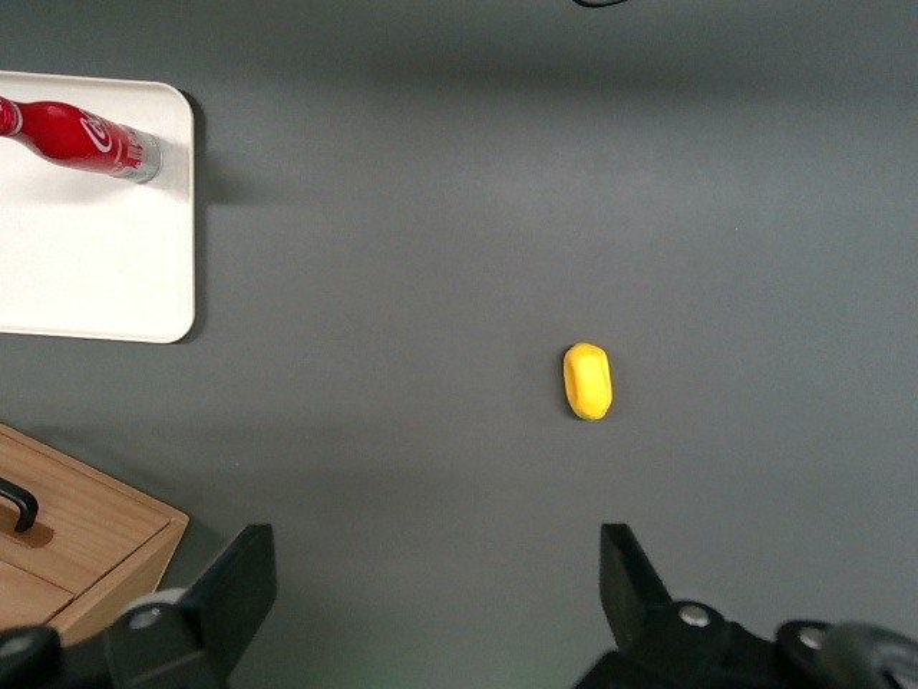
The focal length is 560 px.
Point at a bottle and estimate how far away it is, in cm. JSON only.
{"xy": [72, 137], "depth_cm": 45.5}
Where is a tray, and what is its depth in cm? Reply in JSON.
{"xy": [96, 247], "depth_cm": 58.6}
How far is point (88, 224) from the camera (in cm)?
58.3
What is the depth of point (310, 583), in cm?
64.9
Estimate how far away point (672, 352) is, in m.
0.610
